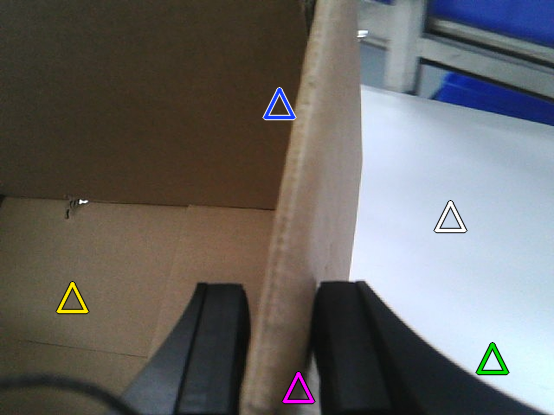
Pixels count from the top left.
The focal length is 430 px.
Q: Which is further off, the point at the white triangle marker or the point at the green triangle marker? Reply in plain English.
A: The point at the white triangle marker.
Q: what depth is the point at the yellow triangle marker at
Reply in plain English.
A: Its depth is about 36.3 cm.
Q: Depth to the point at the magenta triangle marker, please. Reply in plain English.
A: Close to 9.2 cm.
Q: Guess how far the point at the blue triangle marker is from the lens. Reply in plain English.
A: Depth: 24.2 cm.
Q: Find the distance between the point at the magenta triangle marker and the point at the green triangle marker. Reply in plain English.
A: Around 44.7 cm, point to point.
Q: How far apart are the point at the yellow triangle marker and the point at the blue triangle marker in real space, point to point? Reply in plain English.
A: My estimate is 25.1 cm.
